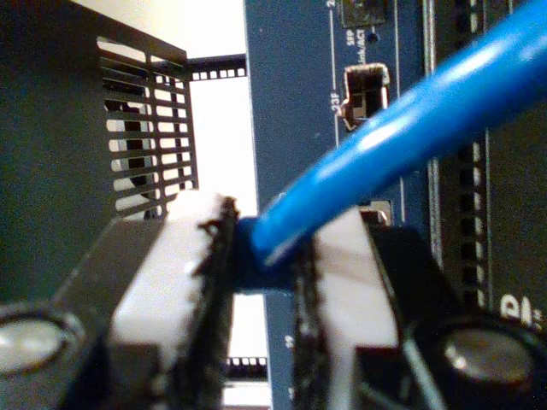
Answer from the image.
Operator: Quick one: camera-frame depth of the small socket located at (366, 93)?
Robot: Estimated at 12.8 cm.
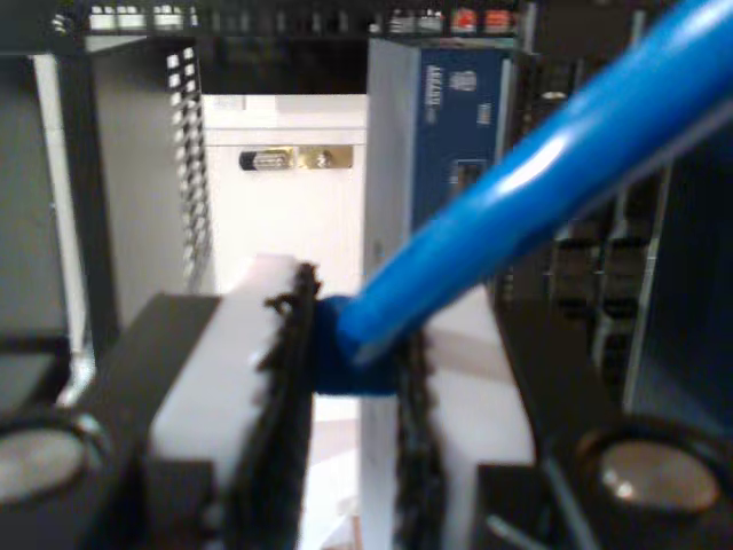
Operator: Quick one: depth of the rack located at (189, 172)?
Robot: Estimated at 62.3 cm.
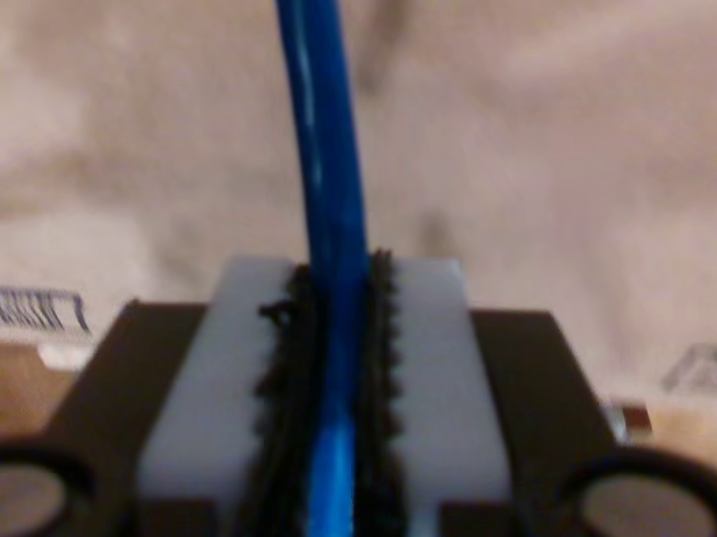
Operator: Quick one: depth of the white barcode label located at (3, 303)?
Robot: Estimated at 36.5 cm.
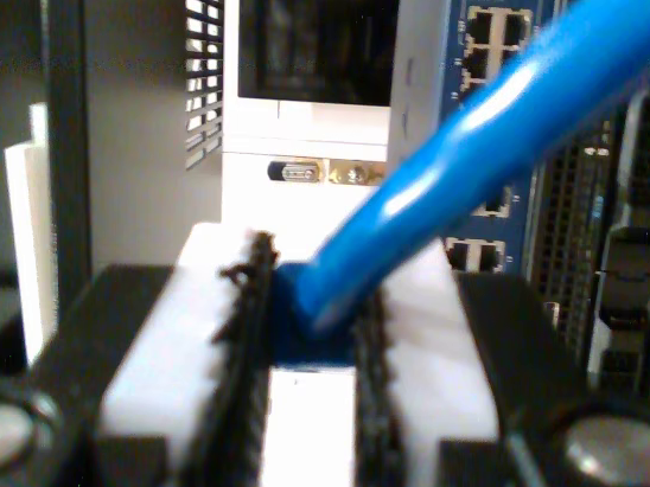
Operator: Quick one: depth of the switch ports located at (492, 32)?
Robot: Estimated at 29.8 cm.
